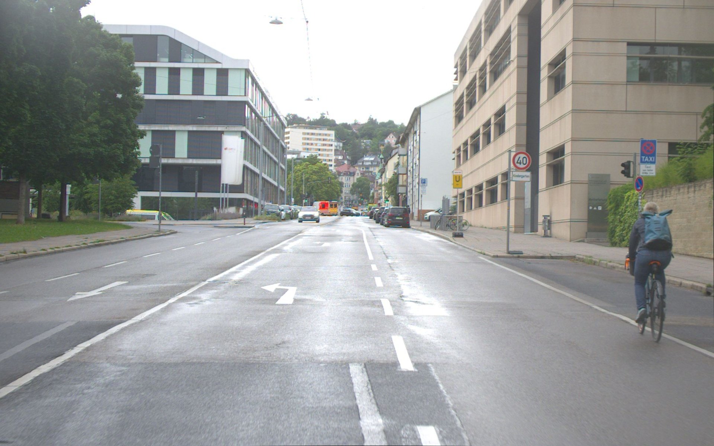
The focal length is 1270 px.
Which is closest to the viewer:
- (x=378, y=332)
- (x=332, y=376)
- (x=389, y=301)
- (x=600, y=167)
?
(x=332, y=376)

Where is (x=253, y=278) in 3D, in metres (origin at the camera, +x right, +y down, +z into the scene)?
(-2.01, 1.19, 25.27)

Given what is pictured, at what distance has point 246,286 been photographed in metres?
22.8

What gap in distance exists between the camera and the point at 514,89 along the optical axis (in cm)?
7969

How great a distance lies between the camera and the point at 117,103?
247 feet

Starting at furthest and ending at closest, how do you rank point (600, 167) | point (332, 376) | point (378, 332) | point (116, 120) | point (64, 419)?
point (116, 120) > point (600, 167) > point (378, 332) > point (332, 376) > point (64, 419)

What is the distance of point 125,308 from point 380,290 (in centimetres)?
552

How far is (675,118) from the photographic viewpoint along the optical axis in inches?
2120

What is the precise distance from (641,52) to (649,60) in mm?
615

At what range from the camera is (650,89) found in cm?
5383

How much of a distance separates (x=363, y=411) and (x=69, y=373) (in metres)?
3.30

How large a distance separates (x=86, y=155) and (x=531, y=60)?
26.0m

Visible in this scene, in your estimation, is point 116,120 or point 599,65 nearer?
point 599,65

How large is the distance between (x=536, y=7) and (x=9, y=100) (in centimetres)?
3055

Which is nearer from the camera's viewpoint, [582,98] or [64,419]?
[64,419]

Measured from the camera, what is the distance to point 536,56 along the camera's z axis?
73113 millimetres

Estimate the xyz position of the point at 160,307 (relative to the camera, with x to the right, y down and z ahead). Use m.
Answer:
(-2.73, 1.25, 17.93)

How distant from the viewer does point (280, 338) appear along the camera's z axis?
46.2 feet

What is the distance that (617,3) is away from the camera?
177 feet

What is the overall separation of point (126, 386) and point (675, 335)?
7635mm

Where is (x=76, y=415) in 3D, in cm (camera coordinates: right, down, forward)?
(-201, 142, 921)

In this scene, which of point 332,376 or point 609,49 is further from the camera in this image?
point 609,49

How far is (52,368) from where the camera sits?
37.8ft
